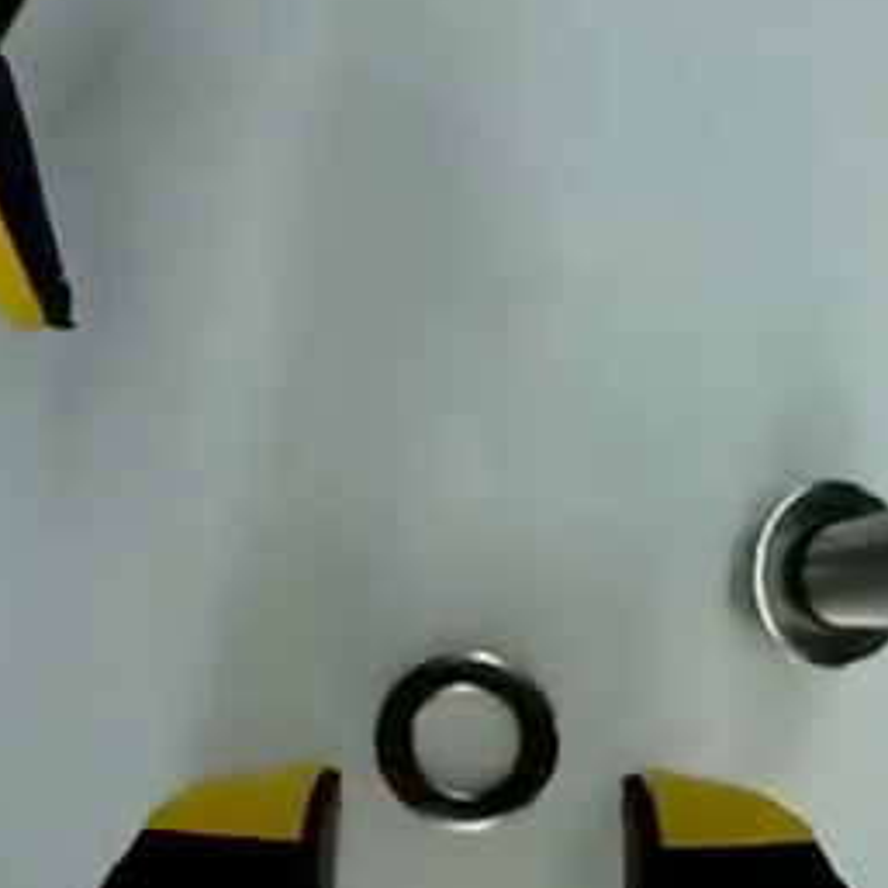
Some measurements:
### Grasp planning: width of the small washer at (475,668)? No need to be exact.
3 centimetres

